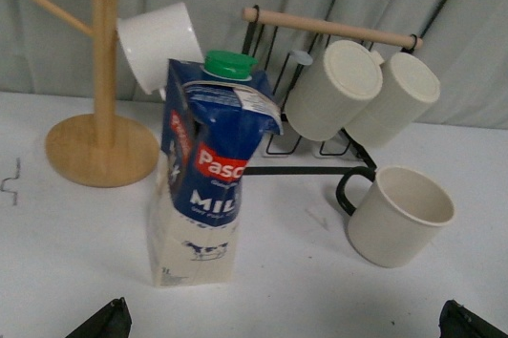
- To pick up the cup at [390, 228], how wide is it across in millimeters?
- 111 mm
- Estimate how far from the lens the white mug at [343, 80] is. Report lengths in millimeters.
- 394 mm
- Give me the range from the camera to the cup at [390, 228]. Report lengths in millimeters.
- 392 mm
